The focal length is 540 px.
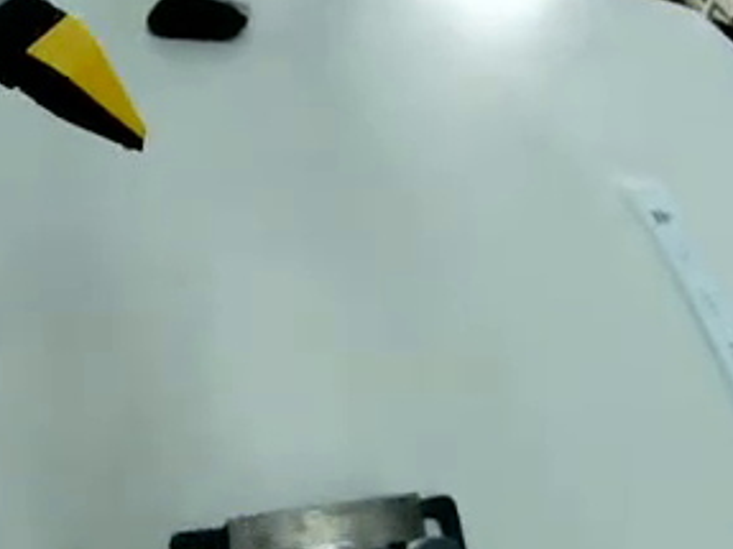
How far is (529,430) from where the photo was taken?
0.284 m

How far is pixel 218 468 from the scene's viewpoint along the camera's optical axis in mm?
243

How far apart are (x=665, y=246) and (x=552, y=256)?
0.395ft

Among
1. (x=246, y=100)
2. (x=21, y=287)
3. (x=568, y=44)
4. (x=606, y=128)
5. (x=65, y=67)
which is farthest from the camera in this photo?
(x=568, y=44)

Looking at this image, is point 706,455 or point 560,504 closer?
point 560,504

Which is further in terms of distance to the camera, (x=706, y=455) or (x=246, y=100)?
(x=246, y=100)

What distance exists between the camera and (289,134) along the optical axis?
1.280ft

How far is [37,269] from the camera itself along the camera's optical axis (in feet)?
0.948

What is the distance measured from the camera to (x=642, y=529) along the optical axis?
258 millimetres

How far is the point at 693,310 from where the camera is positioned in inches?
14.23

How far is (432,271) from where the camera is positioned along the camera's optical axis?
335mm

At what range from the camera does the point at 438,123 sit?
0.425 m

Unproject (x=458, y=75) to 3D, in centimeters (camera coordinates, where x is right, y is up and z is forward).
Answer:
(8.9, 18.4, 47.6)

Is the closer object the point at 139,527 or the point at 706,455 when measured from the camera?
the point at 139,527

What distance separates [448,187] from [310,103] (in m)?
0.129

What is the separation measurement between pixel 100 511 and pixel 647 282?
1.255 ft

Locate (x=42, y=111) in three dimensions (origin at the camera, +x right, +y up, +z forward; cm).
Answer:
(-26.0, 14.3, 37.6)

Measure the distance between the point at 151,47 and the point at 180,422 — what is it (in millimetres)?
360

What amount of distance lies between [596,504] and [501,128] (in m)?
0.300

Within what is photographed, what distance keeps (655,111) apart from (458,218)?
0.336m

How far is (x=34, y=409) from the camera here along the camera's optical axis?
24.0cm

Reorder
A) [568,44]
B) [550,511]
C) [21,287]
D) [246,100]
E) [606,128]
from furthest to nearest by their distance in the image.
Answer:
[568,44], [606,128], [246,100], [21,287], [550,511]

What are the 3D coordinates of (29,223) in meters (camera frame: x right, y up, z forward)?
(-0.220, 0.038, 0.309)
